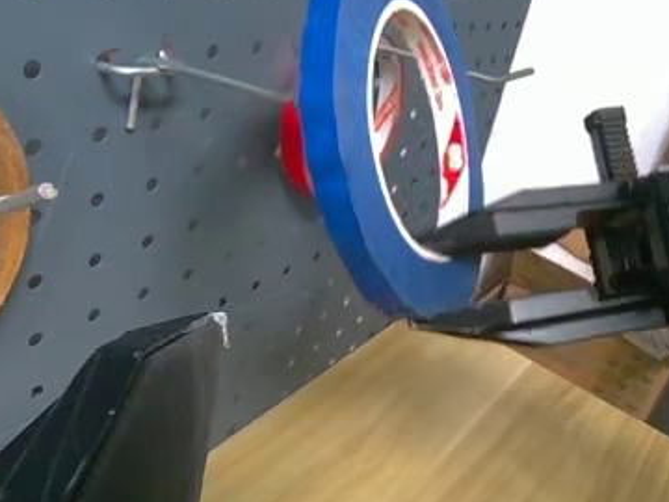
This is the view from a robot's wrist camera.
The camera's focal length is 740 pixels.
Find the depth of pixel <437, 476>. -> 0.410 meters
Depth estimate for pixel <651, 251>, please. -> 0.211 meters
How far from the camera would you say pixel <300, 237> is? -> 0.380 meters
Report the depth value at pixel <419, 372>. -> 0.489 meters
